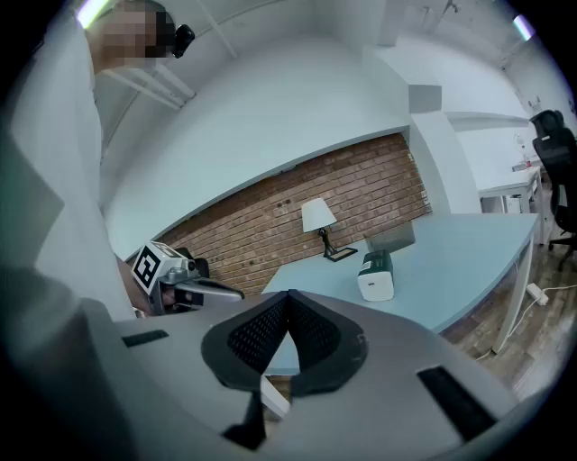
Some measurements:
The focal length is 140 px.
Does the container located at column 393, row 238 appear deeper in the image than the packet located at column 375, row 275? yep
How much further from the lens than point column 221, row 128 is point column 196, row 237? 25.7 cm
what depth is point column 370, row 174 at 86.2 cm
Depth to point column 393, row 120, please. 67.7 cm
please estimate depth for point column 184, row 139 100.9 cm
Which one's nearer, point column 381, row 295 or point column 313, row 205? point column 381, row 295
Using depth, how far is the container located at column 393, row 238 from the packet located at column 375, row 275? 33.0 cm
